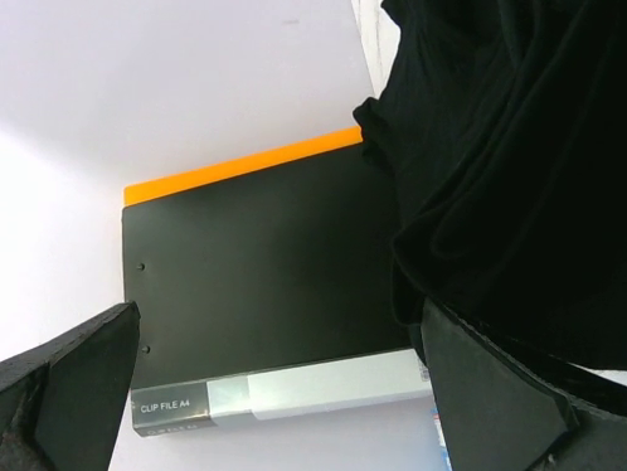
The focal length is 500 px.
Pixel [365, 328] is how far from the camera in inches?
17.4
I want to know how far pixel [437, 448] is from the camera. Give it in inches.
18.9
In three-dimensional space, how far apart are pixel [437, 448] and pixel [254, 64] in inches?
18.9
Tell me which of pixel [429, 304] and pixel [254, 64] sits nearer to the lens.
pixel [429, 304]
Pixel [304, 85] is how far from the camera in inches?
23.7
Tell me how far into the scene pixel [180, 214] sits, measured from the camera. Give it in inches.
20.1
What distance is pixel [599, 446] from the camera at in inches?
2.6
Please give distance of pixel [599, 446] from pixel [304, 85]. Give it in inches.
22.7
